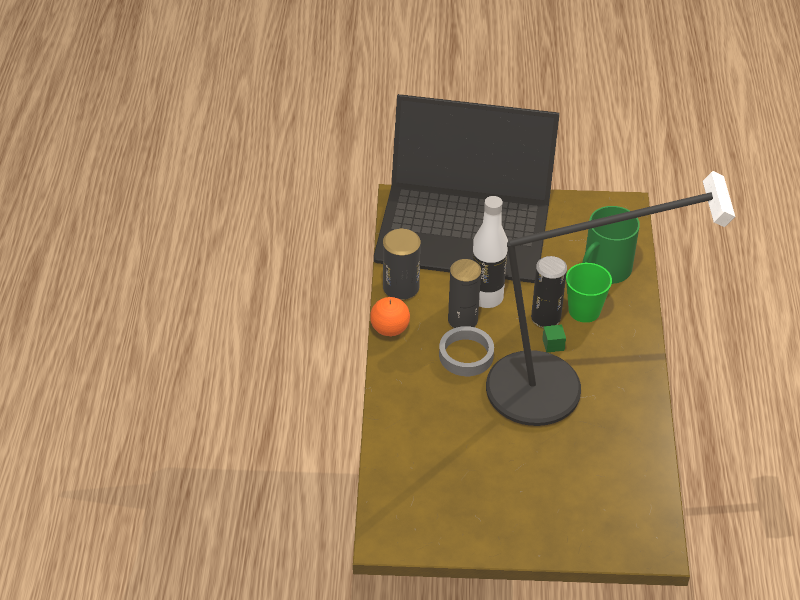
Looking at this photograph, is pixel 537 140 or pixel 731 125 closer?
pixel 537 140

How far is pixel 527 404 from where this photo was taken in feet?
8.546

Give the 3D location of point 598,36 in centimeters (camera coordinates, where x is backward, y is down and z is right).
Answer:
(-433.6, -73.6, 55.4)

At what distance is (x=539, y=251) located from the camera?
9.398 feet

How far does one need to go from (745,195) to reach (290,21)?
137.1 cm

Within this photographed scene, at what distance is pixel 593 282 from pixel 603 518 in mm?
482

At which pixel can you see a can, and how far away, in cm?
(464, 293), 266.8 cm

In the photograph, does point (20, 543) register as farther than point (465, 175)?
Yes

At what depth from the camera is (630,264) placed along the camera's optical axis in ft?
9.228

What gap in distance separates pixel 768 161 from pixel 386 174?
0.980 m

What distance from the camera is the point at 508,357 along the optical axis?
105.38 inches

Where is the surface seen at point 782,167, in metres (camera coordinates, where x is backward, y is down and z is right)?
(-3.965, -0.338, 0.976)

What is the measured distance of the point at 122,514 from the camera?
10.519 ft

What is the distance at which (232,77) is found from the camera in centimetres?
419.7

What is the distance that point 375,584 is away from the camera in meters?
3.095

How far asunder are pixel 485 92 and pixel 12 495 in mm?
1691

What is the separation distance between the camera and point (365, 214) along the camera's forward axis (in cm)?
383.1

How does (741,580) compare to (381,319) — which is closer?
(381,319)
